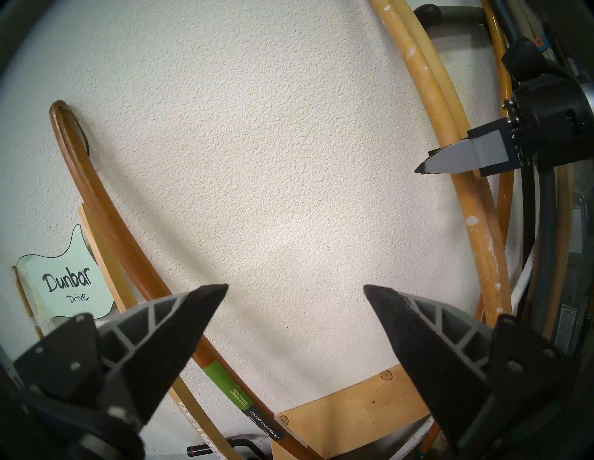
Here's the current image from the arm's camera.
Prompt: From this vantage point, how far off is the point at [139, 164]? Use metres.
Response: Close to 0.287 metres.

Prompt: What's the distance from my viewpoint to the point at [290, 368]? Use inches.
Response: About 17.8 inches.

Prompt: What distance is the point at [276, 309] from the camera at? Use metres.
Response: 0.399 metres from the camera.

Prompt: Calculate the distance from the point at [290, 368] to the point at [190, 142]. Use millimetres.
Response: Looks like 460 millimetres.

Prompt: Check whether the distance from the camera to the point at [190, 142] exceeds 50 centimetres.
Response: Nope.

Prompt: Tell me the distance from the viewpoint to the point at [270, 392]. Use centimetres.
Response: It's roughly 46.7 centimetres from the lens.

